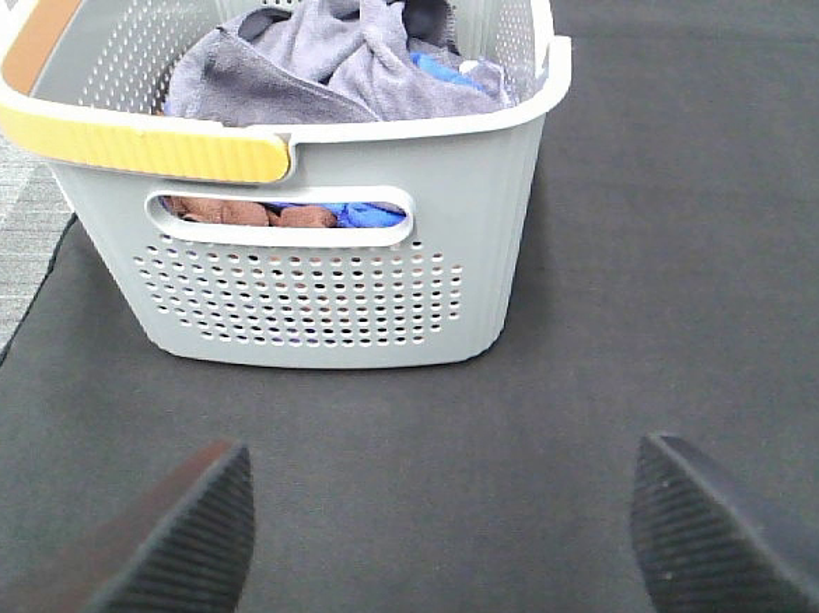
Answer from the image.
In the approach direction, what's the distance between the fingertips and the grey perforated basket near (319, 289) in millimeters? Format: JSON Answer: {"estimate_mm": 236}
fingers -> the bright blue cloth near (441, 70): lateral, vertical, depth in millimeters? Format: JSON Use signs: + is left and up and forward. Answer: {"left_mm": -7, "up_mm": 53, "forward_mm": 437}
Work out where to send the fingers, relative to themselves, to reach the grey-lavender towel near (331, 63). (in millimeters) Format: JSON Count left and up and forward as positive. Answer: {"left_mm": 73, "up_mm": 58, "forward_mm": 425}
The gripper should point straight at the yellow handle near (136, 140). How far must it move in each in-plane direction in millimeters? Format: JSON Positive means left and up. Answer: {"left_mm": 118, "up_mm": 36}
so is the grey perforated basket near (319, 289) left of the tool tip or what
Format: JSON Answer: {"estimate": true}
